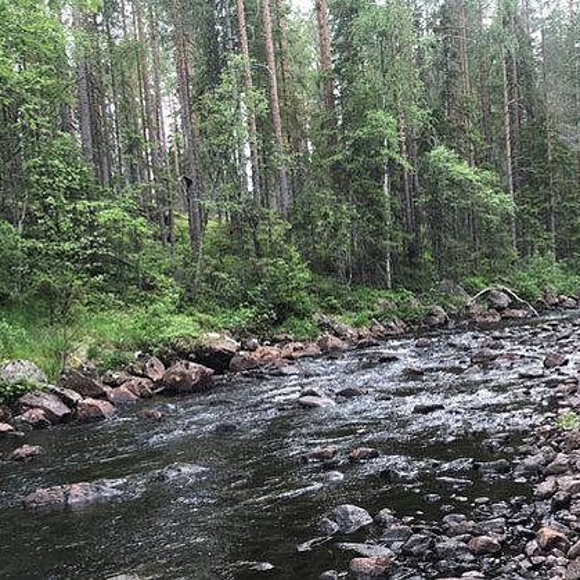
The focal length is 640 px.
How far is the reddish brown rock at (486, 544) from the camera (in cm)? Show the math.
Opposite edges: (467, 546), (501, 544)
Physical size ≈ 29.4 cm
Size in pixels = √((501 - 467)² + (546 - 544)²) = 34 px
Depth = focal length × physical size / size in pixels = 640 × 29.4 / 34 = 553.4 cm
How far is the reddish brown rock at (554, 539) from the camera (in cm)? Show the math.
Opposite edges: (535, 540), (569, 540)
Physical size ≈ 28.6 cm
Size in pixels = 569 - 535 = 34 px
Depth = focal length × physical size / size in pixels = 640 × 28.6 / 34 = 538.4 cm
